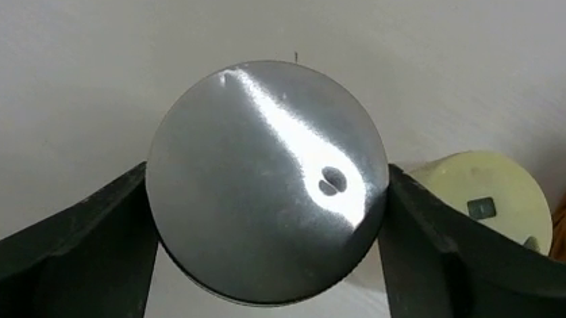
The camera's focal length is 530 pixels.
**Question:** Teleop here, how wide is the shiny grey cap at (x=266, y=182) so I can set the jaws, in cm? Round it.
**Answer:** It's about 6 centimetres across.

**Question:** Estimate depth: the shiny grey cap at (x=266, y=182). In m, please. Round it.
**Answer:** About 0.12 metres.

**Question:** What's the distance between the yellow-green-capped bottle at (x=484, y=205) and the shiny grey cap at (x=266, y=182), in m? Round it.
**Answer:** About 0.09 metres.

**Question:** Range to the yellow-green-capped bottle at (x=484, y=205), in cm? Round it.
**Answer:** About 17 centimetres.

